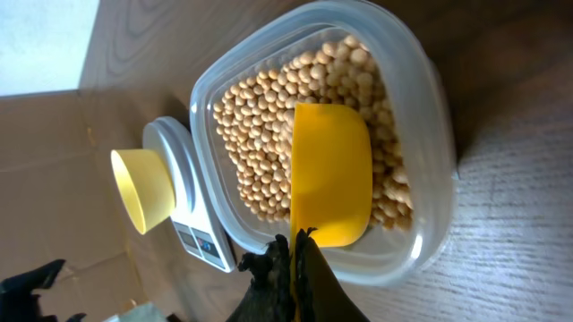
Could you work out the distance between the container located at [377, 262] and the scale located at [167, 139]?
About 30.8 centimeters

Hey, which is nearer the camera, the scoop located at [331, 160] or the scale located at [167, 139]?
The scoop

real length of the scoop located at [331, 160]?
About 5.8 centimeters

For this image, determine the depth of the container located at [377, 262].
About 11.6 centimeters

